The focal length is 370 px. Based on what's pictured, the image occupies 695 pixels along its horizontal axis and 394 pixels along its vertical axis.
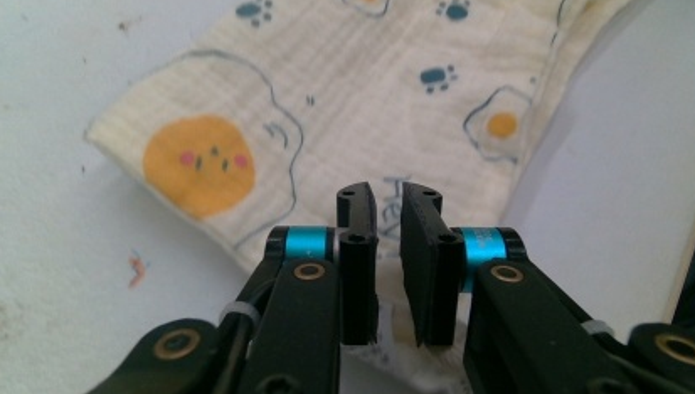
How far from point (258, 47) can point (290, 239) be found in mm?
101

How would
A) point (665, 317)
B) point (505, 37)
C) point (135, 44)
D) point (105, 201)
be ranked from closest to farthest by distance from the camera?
point (665, 317)
point (105, 201)
point (505, 37)
point (135, 44)

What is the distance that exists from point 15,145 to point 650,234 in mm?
252

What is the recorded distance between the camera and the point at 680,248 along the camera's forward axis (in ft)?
0.40

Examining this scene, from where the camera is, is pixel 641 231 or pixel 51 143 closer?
pixel 641 231

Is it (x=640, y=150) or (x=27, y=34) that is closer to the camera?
(x=640, y=150)

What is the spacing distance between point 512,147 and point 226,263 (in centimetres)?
11.4

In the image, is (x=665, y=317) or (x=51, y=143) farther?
(x=51, y=143)

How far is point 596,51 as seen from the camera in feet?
0.55

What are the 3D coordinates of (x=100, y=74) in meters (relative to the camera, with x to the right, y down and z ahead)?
(-0.118, -0.058, 0.174)

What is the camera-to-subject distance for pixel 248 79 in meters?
0.14

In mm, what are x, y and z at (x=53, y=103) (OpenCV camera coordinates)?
(-135, -43, 167)

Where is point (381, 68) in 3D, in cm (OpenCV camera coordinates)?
(1.5, -5.6, 16.0)

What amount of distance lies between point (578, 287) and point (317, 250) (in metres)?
0.09

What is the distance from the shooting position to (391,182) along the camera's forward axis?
12.1 cm

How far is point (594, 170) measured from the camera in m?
0.14

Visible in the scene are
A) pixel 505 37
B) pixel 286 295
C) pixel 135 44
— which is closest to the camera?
pixel 286 295

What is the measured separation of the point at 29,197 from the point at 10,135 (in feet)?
0.12

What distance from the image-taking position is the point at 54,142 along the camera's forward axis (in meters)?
0.16

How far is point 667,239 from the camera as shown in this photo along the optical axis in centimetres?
12.5

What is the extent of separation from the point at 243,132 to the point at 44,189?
0.277 feet

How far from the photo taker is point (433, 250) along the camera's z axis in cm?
7.4

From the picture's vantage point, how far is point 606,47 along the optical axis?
0.17 meters
